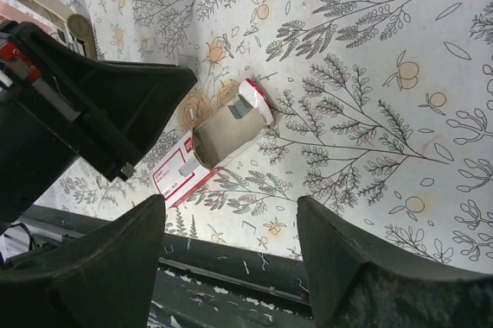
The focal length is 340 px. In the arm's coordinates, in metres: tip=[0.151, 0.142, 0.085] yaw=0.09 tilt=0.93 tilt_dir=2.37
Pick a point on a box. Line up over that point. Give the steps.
Box: pixel (211, 148)
Going straight down, the gripper lands at: (320, 170)
Gap right in the picture: about -0.080 m
Gap up in the picture: about 0.006 m
Picture right, in the arm's axes = (cos(yaw), sin(yaw)) = (cos(0.09), sin(0.09)) = (0.996, 0.090)
Picture up, in the arm's axes = (-sin(yaw), cos(yaw)) = (-0.090, 0.996)
Move = gap right * picture right + gap up * picture up = -0.080 * (0.996, 0.090) + 0.006 * (-0.090, 0.996) = (-0.080, -0.001) m
Target = tip + move = (0.151, 0.142) + (-0.080, -0.001) = (0.071, 0.141) m
Distance to move = sqrt((-0.080)^2 + (-0.001)^2) = 0.080 m
Lined up to begin with (within 0.02 m)? 0.080 >= 0.02, so no
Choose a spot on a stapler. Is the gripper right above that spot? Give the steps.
Stapler: pixel (47, 2)
Going straight down, the gripper lands at: (320, 170)
Gap right in the picture: about -0.276 m
Gap up in the picture: about 0.133 m
Picture right, in the arm's axes = (cos(yaw), sin(yaw)) = (cos(0.09), sin(0.09)) = (0.996, 0.090)
Picture up, in the arm's axes = (-sin(yaw), cos(yaw)) = (-0.090, 0.996)
Move = gap right * picture right + gap up * picture up = -0.276 * (0.996, 0.090) + 0.133 * (-0.090, 0.996) = (-0.287, 0.108) m
Target = tip + move = (0.151, 0.142) + (-0.287, 0.108) = (-0.136, 0.250) m
Distance to move = sqrt((-0.287)^2 + 0.108^2) = 0.307 m
Lined up (within 0.02 m)? 0.307 >= 0.02, so no
